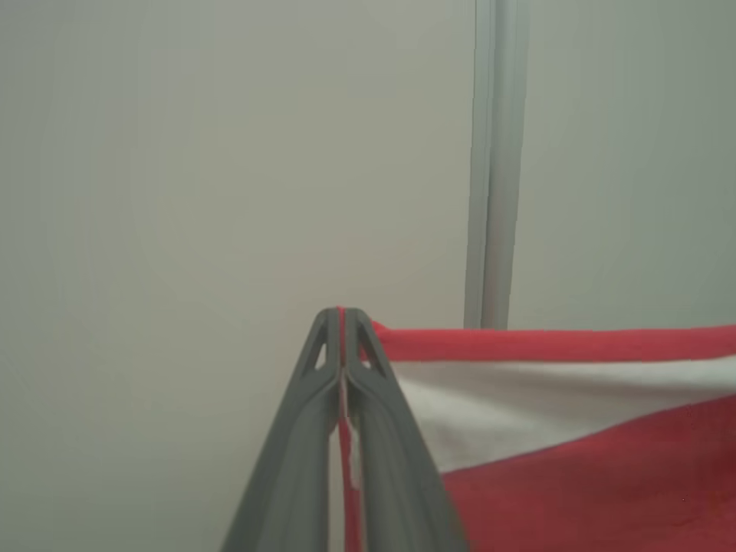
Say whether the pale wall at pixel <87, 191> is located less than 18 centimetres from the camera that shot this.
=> No.
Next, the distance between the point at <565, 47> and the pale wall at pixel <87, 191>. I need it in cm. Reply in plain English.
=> The real-world distance between the point at <565, 47> and the pale wall at pixel <87, 191> is approximately 47.6 centimetres.
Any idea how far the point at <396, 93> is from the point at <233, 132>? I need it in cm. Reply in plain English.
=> The real-world distance between the point at <396, 93> and the point at <233, 132> is approximately 15.4 centimetres.
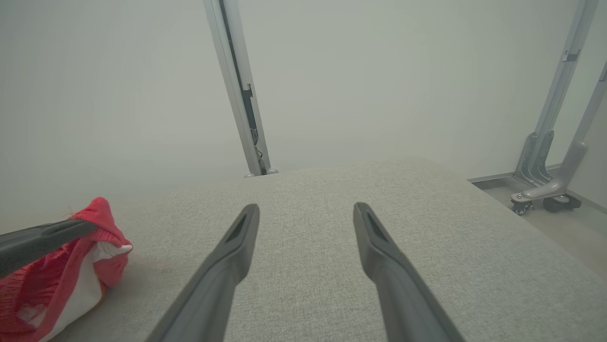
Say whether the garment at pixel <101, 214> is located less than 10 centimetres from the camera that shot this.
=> No.
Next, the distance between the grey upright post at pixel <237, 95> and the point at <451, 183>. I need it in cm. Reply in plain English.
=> The real-world distance between the grey upright post at pixel <237, 95> and the point at <451, 183> is approximately 57.0 centimetres.
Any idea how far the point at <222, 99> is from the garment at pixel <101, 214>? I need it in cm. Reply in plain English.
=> The real-world distance between the point at <222, 99> and the garment at pixel <101, 214> is approximately 54.1 centimetres.
